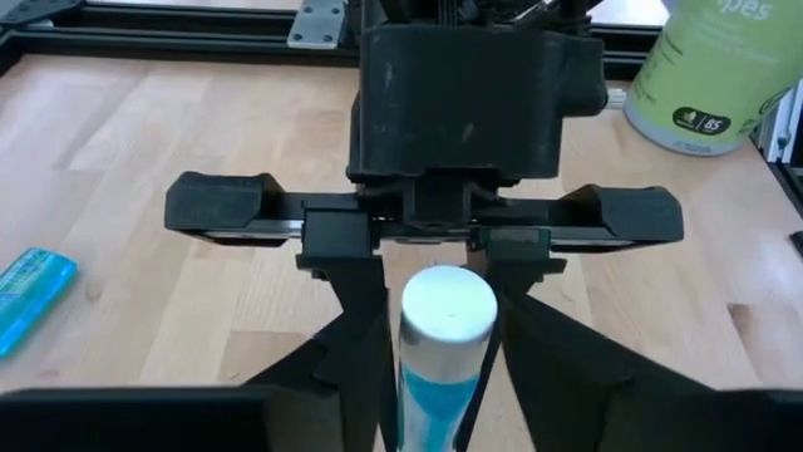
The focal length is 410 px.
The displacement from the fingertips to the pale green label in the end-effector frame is 22.7 cm right, 6.6 cm up and 22.8 cm forward.
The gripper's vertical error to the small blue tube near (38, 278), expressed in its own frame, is 6.1 cm down.
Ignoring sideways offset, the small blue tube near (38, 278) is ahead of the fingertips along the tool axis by 13.2 cm.
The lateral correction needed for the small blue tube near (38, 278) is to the left.
